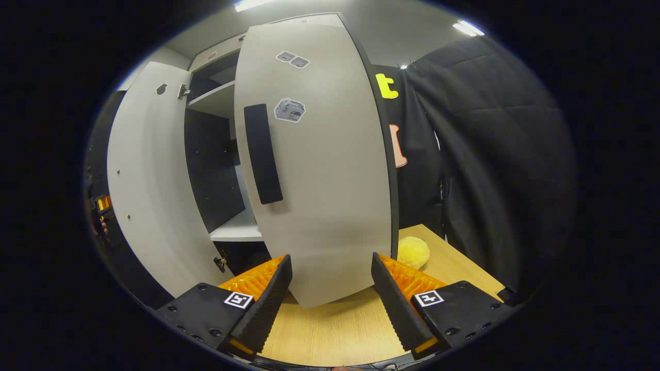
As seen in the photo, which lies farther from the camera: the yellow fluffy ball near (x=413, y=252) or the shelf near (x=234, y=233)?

the yellow fluffy ball

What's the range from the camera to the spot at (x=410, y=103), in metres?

0.903 metres

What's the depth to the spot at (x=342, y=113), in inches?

9.7 inches

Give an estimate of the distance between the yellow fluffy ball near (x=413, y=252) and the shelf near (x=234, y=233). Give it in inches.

21.7 inches

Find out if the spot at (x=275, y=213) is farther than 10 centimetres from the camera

yes

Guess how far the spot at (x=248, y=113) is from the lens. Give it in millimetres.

189 millimetres

